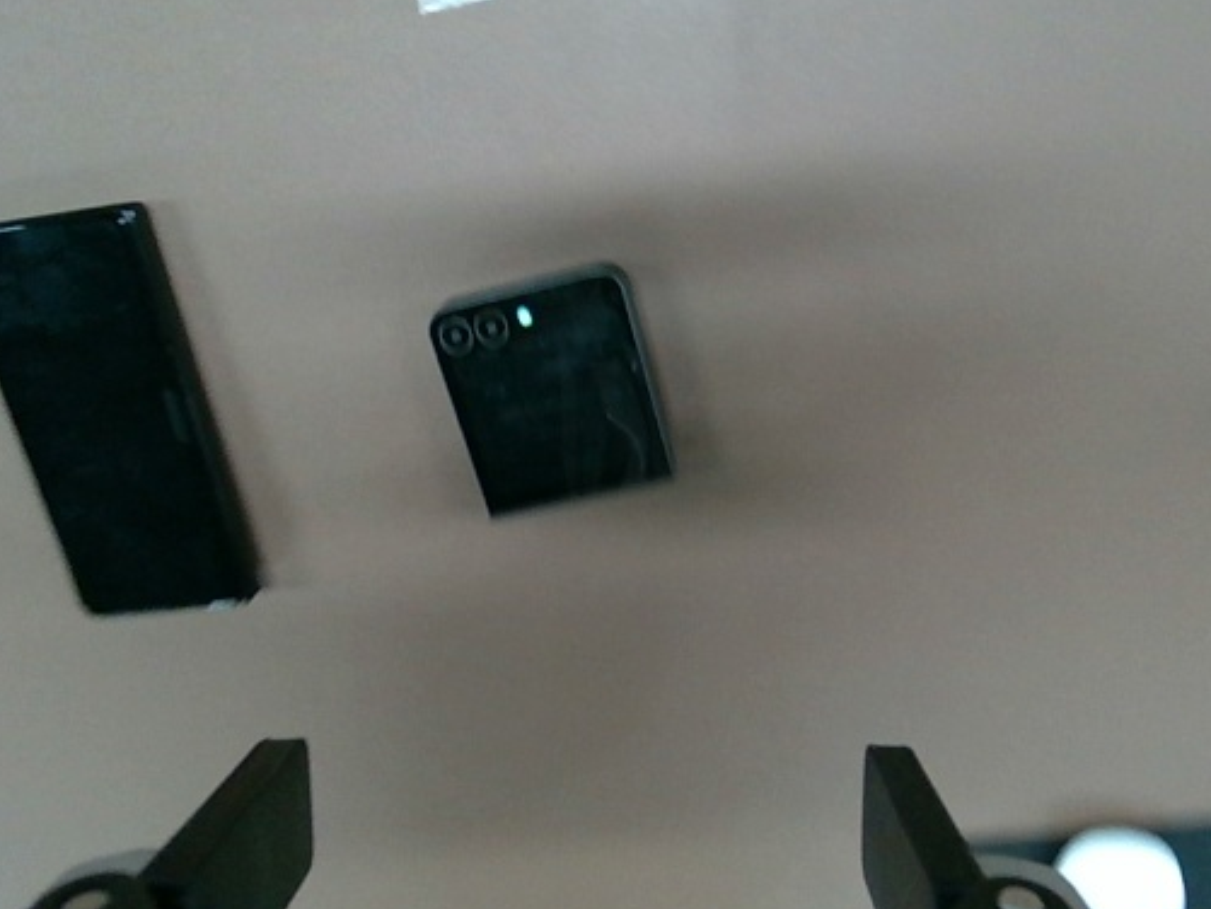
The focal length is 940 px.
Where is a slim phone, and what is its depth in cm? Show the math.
Location: (68, 293)
Endpoints: (42, 215), (167, 607)
Span in the image = √((167 - 42)² + (607 - 215)²) = 411 px
True span ≈ 15.4 cm
Distance from the camera = focal length · true span / span in the image = 940 · 15.4 / 411 = 35.2 cm
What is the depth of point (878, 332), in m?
0.336
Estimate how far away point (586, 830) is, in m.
0.416
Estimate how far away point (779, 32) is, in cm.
30.3
